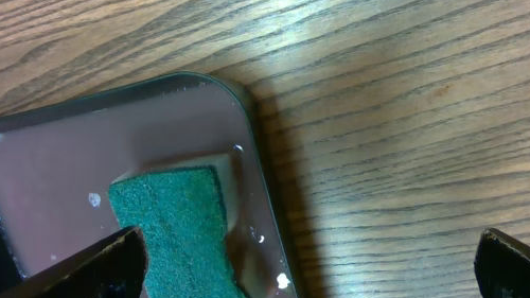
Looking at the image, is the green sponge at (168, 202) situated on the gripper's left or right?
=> left
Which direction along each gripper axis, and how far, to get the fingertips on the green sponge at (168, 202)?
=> Left: 6.6 centimeters; down: 2.9 centimeters; forward: 5.6 centimeters
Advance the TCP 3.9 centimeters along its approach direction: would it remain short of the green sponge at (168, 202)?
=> Yes
